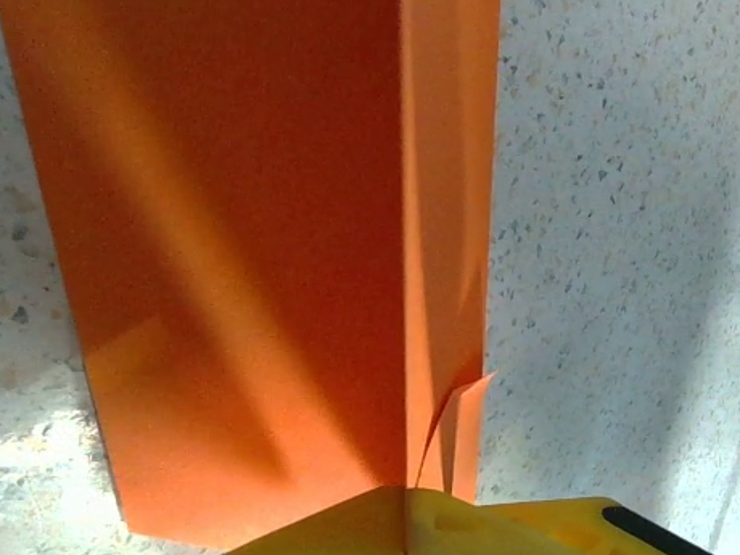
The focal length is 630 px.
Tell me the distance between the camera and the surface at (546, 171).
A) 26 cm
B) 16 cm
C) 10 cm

B

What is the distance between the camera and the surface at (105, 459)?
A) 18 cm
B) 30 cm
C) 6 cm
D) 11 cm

D

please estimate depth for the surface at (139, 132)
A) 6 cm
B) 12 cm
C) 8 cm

C

